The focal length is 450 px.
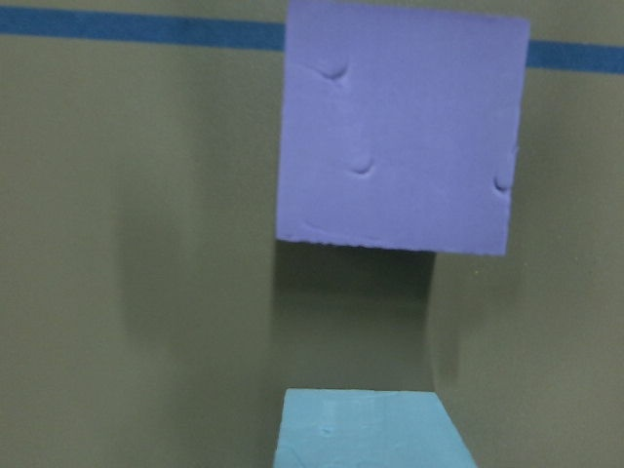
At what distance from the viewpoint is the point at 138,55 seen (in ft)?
0.56

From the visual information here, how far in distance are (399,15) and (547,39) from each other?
0.09 metres

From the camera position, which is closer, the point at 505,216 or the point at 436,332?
the point at 505,216

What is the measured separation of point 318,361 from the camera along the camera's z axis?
0.18 meters

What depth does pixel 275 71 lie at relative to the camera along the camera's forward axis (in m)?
0.17

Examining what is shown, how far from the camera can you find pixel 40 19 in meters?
0.17

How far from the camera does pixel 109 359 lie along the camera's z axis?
7.25 inches

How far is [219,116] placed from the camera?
173mm

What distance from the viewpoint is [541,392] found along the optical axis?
18.6 cm

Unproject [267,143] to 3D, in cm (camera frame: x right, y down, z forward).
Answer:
(-1.7, -3.4, 17.4)

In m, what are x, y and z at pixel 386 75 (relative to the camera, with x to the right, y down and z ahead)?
(0.019, -0.040, 0.113)

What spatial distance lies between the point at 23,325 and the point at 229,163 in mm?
107

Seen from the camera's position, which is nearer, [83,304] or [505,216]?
[505,216]

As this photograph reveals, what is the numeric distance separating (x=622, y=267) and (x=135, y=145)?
199mm

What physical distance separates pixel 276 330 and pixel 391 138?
0.10 m

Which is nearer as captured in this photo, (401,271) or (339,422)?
(339,422)

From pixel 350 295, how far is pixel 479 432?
3.14 inches

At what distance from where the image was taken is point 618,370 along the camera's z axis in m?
0.18

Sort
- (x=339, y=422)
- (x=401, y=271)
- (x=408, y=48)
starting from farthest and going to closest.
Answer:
(x=401, y=271) > (x=339, y=422) > (x=408, y=48)

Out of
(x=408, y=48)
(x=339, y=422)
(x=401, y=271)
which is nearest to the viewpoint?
(x=408, y=48)

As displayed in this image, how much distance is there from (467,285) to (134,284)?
13.4cm

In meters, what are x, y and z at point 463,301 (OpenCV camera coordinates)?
(0.061, 0.028, 0.181)

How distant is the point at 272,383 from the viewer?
0.18 metres
